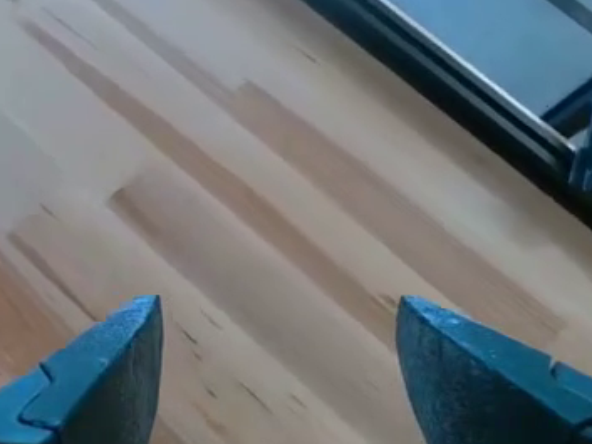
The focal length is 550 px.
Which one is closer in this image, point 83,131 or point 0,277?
point 0,277

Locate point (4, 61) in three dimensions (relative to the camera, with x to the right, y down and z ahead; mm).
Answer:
(-165, -91, 290)

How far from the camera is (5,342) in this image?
0.24 m

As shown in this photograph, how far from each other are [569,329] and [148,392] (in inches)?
11.43

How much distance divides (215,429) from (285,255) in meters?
0.10

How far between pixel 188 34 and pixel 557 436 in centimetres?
30.9

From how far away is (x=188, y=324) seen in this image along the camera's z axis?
0.880 feet

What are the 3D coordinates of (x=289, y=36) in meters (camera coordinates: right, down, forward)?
(-0.005, -0.116, 0.341)

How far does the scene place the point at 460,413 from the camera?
0.09 metres

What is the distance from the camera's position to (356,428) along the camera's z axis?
0.894 feet

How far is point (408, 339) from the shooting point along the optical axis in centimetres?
10.3

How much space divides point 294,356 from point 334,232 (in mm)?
71

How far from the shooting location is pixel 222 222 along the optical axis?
11.43 inches

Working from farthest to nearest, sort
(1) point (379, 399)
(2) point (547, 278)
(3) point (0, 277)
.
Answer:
1. (2) point (547, 278)
2. (1) point (379, 399)
3. (3) point (0, 277)

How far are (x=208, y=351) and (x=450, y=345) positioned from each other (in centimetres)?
19.6

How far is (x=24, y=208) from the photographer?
0.874 ft

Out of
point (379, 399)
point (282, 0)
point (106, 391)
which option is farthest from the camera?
point (282, 0)

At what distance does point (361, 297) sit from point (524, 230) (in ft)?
0.36

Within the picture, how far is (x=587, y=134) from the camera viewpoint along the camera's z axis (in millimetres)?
330

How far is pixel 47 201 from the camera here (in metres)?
0.27

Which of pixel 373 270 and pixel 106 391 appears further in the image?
pixel 373 270

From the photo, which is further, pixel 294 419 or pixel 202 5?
pixel 202 5

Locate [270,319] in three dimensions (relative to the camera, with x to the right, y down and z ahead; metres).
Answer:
(-0.014, 0.050, 0.280)
